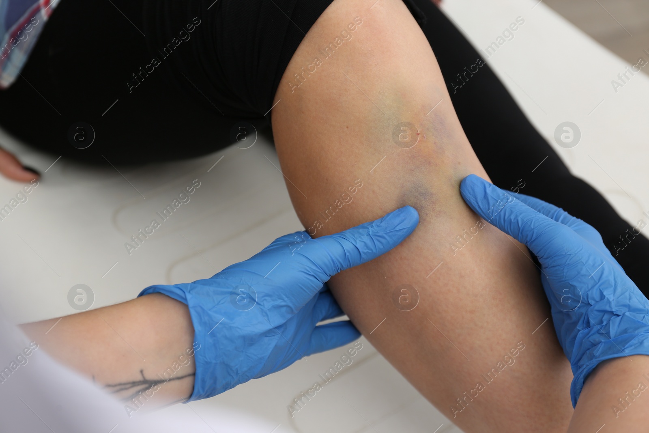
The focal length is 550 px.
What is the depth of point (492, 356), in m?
0.322
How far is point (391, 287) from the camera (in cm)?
32.7
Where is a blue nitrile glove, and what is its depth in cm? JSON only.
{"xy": [278, 303], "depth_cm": 33.8}
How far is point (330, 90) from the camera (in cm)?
31.8
